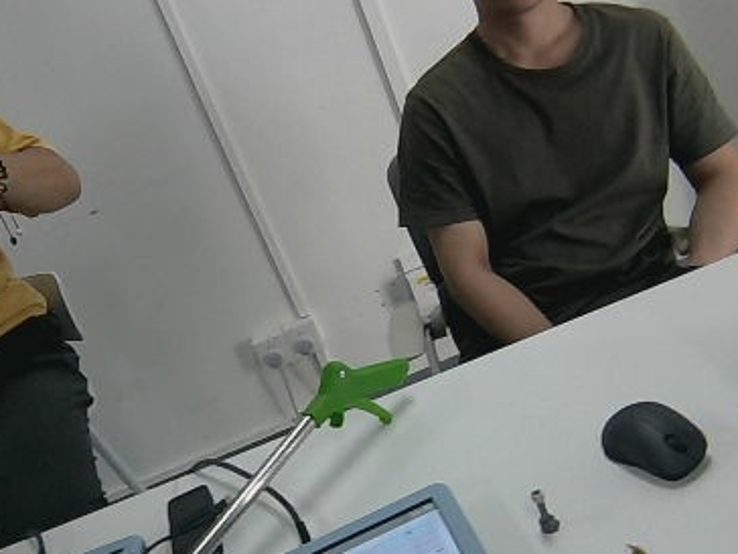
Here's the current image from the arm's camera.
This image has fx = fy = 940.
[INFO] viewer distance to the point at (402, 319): 1.62 m
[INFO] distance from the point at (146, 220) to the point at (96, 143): 0.22 m
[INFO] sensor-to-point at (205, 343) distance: 2.44 m
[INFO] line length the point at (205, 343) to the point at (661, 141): 1.34 m
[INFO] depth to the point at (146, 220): 2.30 m
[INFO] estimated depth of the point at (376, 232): 2.40 m
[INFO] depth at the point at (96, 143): 2.21 m
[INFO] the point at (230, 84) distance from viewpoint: 2.22 m
